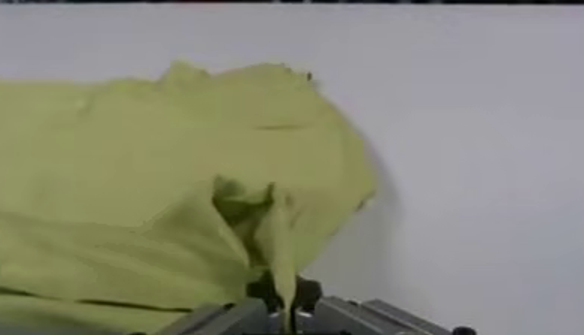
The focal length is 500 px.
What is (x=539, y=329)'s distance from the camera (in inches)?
9.91

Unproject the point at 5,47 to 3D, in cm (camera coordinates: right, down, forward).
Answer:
(-33.6, -14.1, 57.2)

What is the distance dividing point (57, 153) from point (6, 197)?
56 mm

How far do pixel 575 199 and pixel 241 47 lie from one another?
14.11 inches

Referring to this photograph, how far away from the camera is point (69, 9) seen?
2.192 ft

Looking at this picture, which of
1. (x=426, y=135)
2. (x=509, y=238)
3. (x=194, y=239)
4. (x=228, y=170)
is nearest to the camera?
(x=194, y=239)

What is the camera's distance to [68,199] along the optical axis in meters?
0.329

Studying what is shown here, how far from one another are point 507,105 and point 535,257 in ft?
0.591

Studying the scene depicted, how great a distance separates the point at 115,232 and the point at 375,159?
193 millimetres

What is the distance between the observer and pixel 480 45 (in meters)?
0.533

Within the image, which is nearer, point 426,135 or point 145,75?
point 426,135

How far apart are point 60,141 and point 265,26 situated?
0.974 ft

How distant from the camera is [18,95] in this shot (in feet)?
1.474

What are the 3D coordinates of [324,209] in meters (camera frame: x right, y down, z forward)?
(0.020, 0.027, 0.315)

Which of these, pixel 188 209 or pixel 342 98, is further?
pixel 342 98

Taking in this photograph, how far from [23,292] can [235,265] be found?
0.374 ft

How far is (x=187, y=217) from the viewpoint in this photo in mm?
264

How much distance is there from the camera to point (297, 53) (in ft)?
1.741

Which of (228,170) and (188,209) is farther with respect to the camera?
(228,170)

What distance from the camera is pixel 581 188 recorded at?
34.2 centimetres

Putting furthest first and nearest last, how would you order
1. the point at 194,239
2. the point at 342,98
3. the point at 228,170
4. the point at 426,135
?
the point at 342,98, the point at 426,135, the point at 228,170, the point at 194,239

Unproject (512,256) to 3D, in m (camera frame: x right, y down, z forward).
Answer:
(0.128, 0.052, 0.293)

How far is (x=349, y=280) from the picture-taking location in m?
0.280
